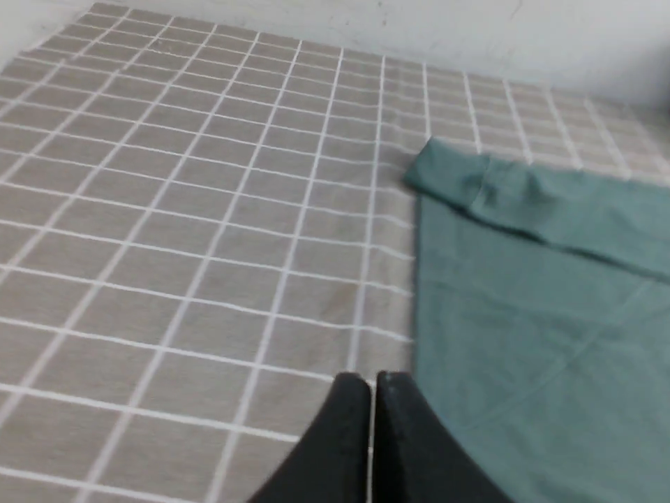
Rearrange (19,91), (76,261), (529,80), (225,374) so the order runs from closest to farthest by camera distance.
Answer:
(225,374)
(76,261)
(19,91)
(529,80)

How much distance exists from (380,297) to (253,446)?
0.132m

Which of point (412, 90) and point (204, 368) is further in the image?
point (412, 90)

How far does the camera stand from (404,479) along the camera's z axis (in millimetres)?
79

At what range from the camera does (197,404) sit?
0.962 feet

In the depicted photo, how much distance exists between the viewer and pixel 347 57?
71.6cm

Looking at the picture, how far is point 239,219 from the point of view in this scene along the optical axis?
0.422 meters

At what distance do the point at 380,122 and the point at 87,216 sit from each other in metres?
0.289

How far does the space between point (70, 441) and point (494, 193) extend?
0.347 m

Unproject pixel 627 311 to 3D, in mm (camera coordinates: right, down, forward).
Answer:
(195, 40, 412)

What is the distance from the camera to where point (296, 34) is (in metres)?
0.744

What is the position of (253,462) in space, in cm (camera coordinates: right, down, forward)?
(-3.5, 9.1, 27.4)

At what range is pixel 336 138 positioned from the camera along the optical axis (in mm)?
544

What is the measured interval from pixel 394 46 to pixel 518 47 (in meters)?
0.144

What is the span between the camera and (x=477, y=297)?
39.7cm

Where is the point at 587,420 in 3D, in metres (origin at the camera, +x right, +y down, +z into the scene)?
(0.135, 0.090, 0.332)

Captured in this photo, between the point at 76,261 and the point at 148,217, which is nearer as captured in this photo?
the point at 76,261

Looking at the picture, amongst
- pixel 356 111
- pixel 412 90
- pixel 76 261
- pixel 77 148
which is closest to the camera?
pixel 76 261

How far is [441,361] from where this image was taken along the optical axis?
0.345 meters

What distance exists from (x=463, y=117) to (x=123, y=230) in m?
0.373

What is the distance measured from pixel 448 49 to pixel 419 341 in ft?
1.595

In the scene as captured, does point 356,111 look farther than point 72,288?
Yes

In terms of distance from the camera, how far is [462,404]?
32.3cm
